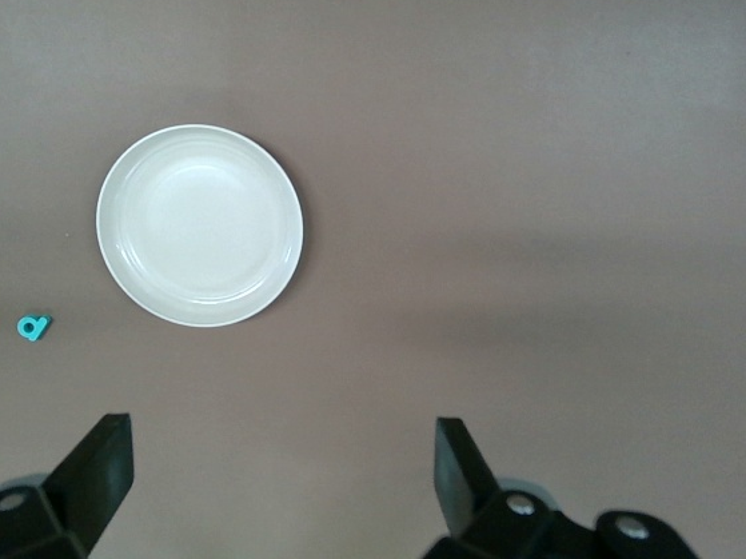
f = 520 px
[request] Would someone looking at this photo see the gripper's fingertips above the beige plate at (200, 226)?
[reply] No.
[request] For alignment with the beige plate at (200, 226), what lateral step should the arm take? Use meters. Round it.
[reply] It's 0.11m to the left.
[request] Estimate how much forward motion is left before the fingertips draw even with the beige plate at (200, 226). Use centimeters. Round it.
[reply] Close to 36cm.
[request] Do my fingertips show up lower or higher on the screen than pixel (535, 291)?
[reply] The fingertips are lower in the camera image.
